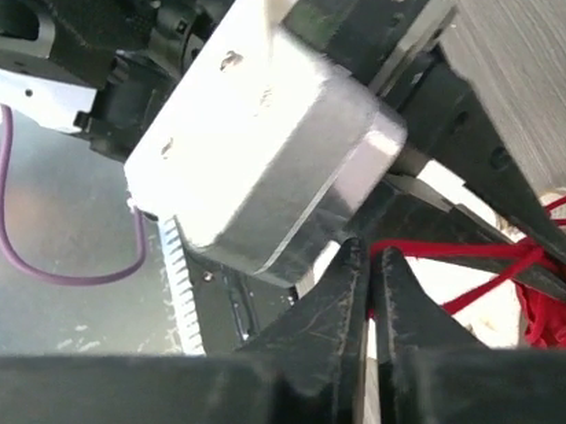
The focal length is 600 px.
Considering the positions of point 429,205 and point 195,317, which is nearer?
point 429,205

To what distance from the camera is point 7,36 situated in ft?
0.738

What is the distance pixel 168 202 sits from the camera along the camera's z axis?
0.118 m

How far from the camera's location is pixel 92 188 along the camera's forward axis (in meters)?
0.714

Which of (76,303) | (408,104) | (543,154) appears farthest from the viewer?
(76,303)

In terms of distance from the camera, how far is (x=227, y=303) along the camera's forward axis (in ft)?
1.804

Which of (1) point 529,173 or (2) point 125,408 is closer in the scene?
(2) point 125,408

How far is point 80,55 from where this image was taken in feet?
0.752

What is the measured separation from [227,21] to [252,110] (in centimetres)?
2.3

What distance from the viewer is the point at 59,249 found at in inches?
28.64

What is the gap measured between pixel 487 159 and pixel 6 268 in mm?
730

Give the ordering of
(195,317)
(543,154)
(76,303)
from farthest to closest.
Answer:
(76,303) > (195,317) > (543,154)

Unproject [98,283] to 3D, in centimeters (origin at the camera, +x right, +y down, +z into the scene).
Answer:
(-18.8, 7.3, 66.3)

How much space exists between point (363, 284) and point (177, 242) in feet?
1.655

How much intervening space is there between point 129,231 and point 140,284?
0.063m

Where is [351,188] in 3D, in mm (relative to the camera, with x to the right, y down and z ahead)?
(13, -5, 114)

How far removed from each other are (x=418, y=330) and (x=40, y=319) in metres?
0.697

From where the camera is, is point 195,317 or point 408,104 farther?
point 195,317

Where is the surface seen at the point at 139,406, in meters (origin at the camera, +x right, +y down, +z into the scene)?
(-0.008, 0.011, 0.035)

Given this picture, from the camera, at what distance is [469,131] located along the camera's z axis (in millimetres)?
162

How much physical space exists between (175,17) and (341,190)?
100mm

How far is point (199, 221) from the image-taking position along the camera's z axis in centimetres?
11.3

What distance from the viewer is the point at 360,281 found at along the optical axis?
11.6cm
